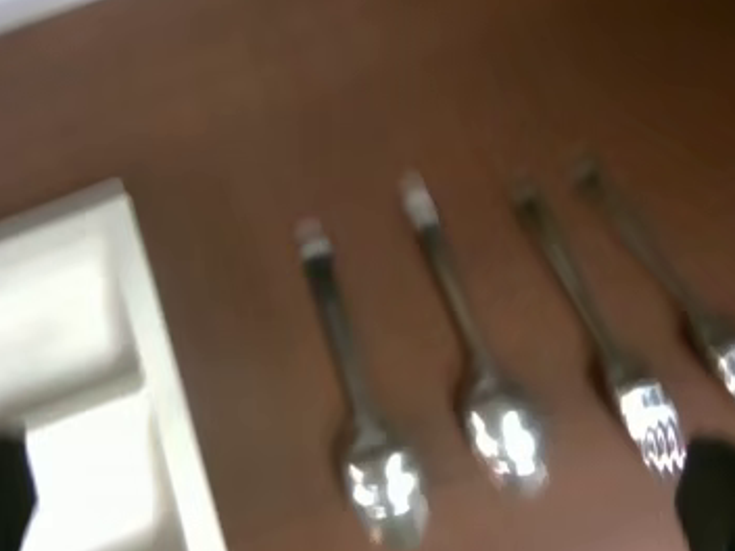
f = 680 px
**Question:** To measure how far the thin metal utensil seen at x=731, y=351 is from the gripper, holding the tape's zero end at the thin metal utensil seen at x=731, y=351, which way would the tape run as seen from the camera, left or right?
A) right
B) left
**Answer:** B)

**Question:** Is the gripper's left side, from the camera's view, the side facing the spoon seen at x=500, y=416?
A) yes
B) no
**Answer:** B)

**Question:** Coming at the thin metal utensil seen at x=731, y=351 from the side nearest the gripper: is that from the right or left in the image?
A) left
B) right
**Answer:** A)

